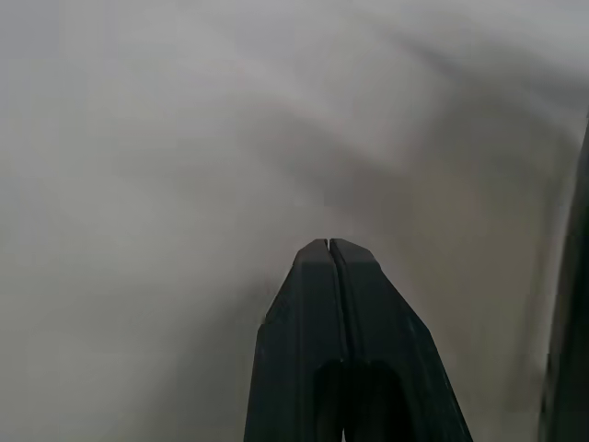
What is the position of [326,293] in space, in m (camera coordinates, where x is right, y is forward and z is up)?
(0.006, 0.067, -0.013)

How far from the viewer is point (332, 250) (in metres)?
0.081

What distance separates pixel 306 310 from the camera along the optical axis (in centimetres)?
6.4

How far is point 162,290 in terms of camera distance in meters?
0.096

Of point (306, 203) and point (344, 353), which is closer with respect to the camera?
point (344, 353)

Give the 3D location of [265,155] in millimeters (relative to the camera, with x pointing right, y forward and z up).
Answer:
(-10, 131, 25)

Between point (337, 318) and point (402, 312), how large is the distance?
0.012 m

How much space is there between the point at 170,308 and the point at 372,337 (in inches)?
2.21

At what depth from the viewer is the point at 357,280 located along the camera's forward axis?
70 millimetres

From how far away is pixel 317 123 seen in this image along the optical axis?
0.481 feet

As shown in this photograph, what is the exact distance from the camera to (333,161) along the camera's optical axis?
0.136m

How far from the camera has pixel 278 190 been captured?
123 mm

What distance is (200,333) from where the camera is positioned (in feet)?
0.298

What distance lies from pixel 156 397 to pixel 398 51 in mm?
193

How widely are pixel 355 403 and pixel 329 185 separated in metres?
0.082

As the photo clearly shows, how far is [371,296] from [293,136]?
0.289 feet

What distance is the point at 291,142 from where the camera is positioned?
138mm

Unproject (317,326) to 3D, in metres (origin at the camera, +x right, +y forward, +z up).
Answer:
(0.004, 0.062, -0.017)

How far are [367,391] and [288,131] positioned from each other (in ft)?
0.343
